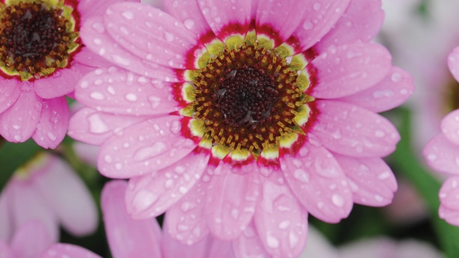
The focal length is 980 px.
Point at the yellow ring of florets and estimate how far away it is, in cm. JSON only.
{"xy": [247, 134], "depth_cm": 12.8}
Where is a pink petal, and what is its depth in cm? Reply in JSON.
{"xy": [126, 92], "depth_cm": 11.5}
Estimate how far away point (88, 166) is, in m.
0.157
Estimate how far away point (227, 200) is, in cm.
11.6
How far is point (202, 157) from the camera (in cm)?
12.2
